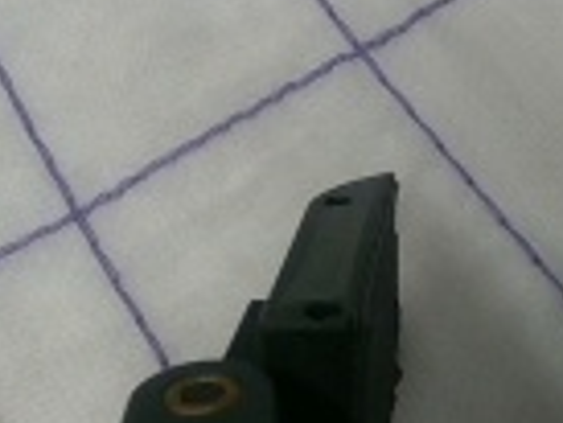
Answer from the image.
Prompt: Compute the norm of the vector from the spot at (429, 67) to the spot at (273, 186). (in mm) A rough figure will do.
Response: 30 millimeters

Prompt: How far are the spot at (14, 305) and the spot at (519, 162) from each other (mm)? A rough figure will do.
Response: 74 millimeters

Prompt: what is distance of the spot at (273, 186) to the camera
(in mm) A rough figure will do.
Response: 133 millimeters

